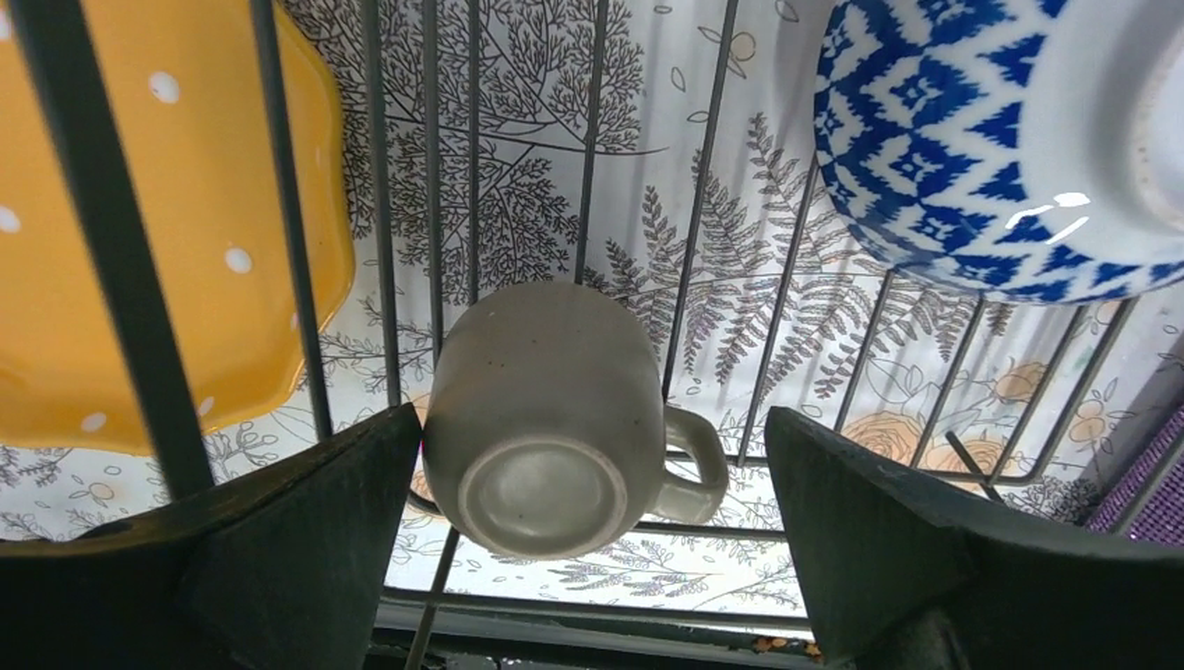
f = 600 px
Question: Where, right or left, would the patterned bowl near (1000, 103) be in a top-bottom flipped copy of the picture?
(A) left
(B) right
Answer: (B) right

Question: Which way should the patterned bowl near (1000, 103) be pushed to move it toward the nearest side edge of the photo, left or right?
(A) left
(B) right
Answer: (B) right

